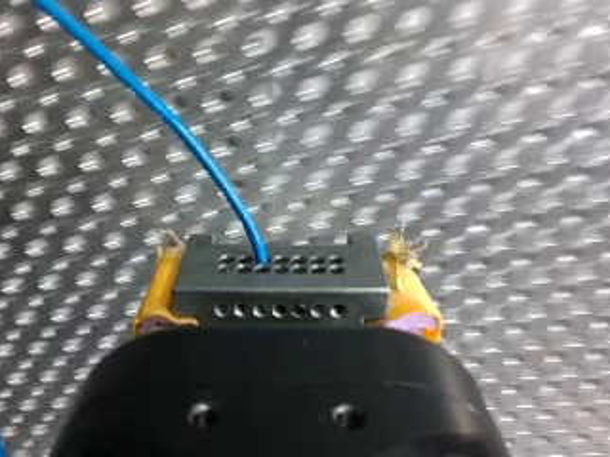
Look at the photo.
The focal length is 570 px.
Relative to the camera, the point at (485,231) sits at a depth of 26.0 centimeters.
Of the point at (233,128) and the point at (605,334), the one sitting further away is the point at (605,334).
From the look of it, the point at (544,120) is 23.7 centimeters from the camera.
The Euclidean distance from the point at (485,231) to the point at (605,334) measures 8.4 centimeters.
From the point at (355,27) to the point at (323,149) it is 5.0 centimeters.
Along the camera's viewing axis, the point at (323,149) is 24.6 centimeters out.
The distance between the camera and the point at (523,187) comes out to 25.0 centimeters.
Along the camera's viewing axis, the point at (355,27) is 22.4 centimeters out.
